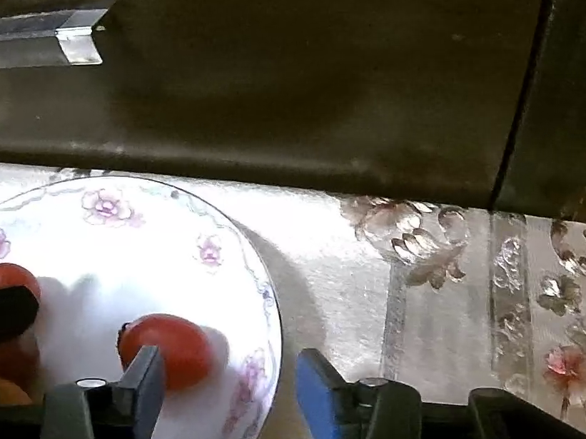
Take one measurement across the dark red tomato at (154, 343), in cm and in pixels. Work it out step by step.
True size ≈ 3.6 cm
Edges: (123, 328), (210, 371)
Size in the image = √((210 - 123)² + (371 - 328)²) = 97 px
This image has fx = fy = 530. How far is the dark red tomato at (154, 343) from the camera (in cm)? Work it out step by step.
Depth = focal length × true size / size in the image = 530 × 3.6 / 97 = 19.7 cm
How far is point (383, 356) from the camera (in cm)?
20.3
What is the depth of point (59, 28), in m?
0.21
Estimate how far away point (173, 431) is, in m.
0.18
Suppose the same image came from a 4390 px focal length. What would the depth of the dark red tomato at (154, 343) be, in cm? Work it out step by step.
Depth = focal length × true size / size in the image = 4390 × 3.6 / 97 = 162.9 cm
